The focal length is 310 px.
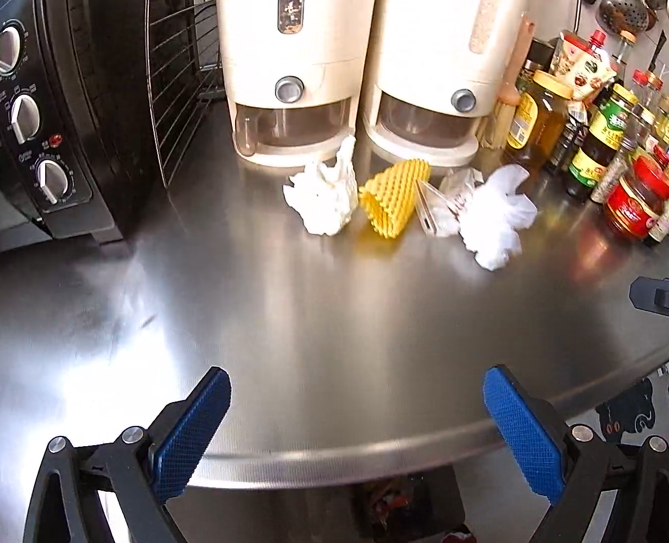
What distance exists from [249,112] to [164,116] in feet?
0.315

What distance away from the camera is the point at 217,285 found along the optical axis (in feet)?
0.756

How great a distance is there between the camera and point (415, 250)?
260 millimetres

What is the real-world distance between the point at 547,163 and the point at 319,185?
0.363 meters

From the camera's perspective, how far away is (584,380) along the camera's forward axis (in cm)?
18.5

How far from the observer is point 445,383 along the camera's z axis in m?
0.190

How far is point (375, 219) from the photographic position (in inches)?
10.26

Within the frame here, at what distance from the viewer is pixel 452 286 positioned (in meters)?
0.239

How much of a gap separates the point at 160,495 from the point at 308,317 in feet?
0.556

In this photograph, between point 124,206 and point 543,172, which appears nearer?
point 124,206

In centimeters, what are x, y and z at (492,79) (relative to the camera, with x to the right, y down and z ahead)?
(16.0, -20.4, 25.1)

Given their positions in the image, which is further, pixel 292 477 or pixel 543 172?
pixel 543 172

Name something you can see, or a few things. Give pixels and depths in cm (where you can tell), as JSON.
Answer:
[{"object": "steel counter", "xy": [308, 319], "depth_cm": 21.7}, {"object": "black oven", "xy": [44, 121]}, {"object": "clear plastic wrapper", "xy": [440, 203]}, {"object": "dark bin", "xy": [410, 507], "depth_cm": 56.5}, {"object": "crumpled white plastic bag", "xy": [499, 215], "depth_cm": 23.5}, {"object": "yellow foam net", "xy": [393, 197]}]

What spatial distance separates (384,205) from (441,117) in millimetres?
163

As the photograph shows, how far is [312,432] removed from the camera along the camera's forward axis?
170 millimetres

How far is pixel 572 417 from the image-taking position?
0.167m

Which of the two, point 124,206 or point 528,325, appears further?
point 124,206

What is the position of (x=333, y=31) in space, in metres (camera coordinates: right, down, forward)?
(-0.005, -0.212, 0.216)
